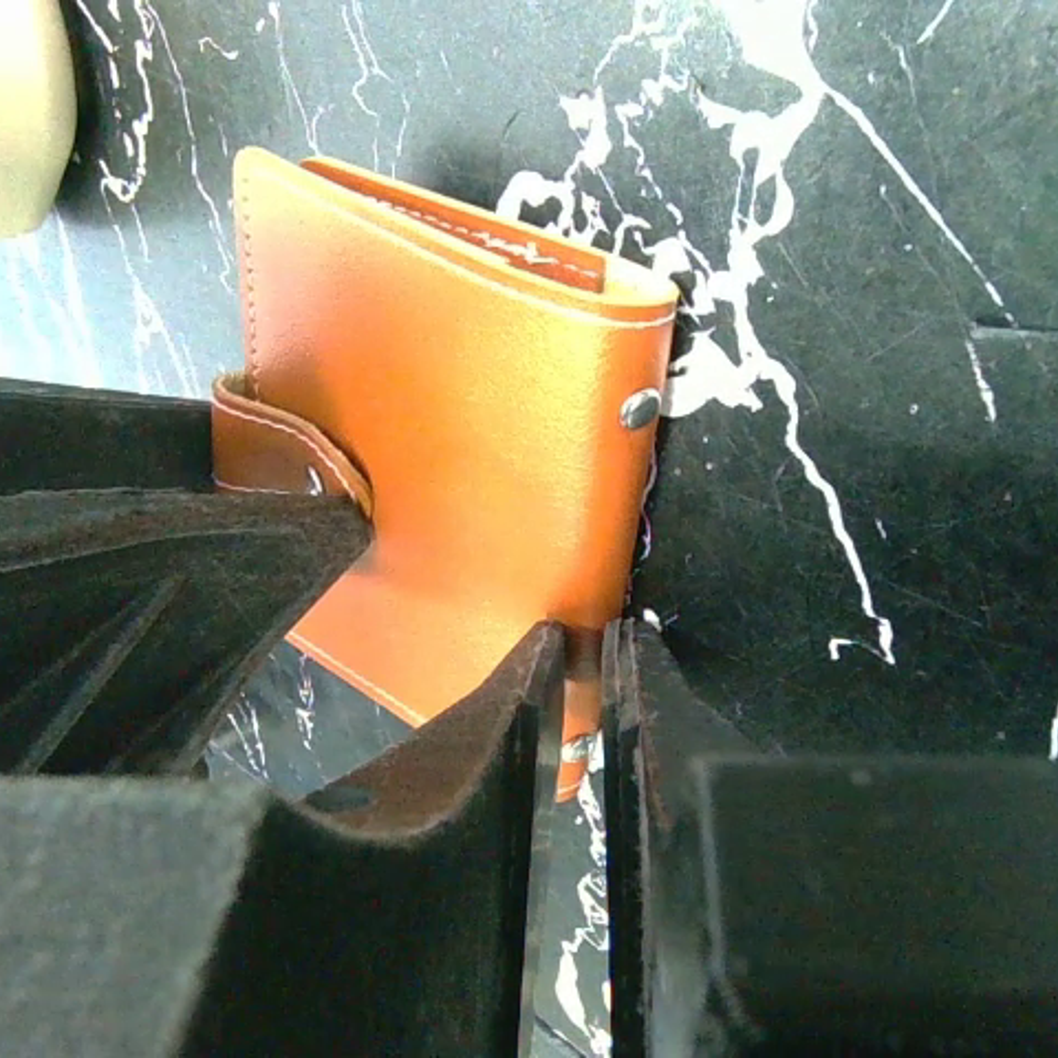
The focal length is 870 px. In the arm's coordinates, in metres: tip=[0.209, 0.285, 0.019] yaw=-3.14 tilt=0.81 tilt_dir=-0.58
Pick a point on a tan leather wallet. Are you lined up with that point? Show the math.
Tan leather wallet: pixel (459, 364)
Going straight down, the gripper lands at: (587, 634)
Error right in the picture ≈ -0.015 m
Error up in the picture ≈ 0.047 m
Picture right, in the arm's axes = (cos(yaw), sin(yaw)) = (cos(-3.14), sin(-3.14)) = (-1.000, -0.002)
Picture up, in the arm's axes = (-sin(yaw), cos(yaw)) = (0.002, -1.000)
Move = error right × picture right + error up × picture up = -0.015 × (-1.000, -0.002) + 0.047 × (0.002, -1.000) = (0.015, -0.047) m
New position = tip + move = (0.209, 0.285) + (0.015, -0.047) = (0.224, 0.238) m
Distance to move = √(0.015² + (-0.047)²) = 0.049 m
Lined up (within 0.02 m)? 0.049 ≥ 0.02, so no
